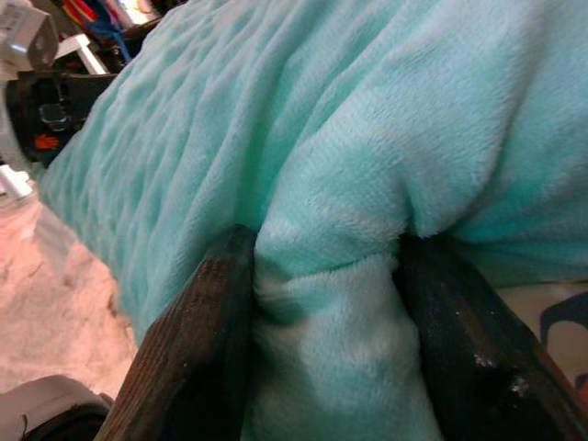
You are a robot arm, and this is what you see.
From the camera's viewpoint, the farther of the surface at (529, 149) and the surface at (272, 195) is the surface at (272, 195).
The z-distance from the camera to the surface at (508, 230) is 7.7cm.
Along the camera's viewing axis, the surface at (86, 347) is 75.5cm out.
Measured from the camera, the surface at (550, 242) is 7.9cm away.
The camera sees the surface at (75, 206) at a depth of 21.1cm.
